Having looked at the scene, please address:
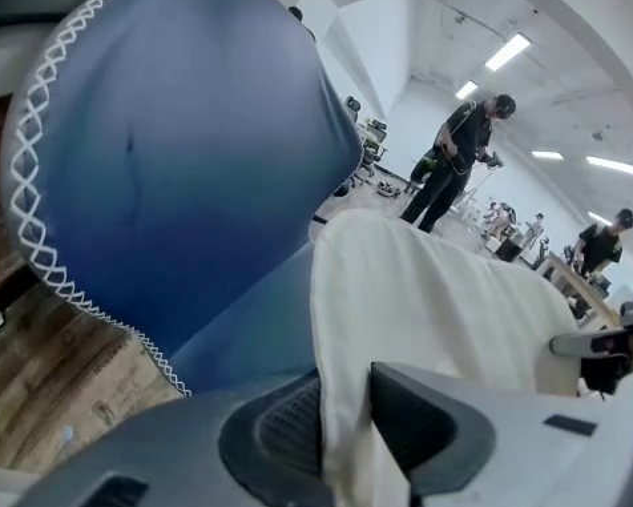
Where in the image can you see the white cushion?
(439,308)

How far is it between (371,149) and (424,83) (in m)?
2.799

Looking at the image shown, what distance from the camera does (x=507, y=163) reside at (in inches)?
139.66

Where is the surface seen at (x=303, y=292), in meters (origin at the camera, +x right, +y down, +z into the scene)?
(-0.024, 0.071, 0.369)

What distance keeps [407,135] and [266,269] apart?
5.777m

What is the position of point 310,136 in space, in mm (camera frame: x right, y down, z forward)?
(-14, -186, 299)

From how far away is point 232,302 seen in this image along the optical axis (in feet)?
0.959

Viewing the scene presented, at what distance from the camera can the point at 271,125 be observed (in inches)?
8.85

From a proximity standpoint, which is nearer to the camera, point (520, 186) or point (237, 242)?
point (237, 242)

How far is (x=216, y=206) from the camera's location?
0.663ft

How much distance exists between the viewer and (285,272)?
390 millimetres

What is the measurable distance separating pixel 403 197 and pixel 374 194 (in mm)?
1195

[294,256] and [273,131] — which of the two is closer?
[273,131]

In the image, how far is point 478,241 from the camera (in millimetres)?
3684

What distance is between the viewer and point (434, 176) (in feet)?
5.757

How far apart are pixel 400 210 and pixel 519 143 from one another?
14.540ft

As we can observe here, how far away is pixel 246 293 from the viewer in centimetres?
31.8
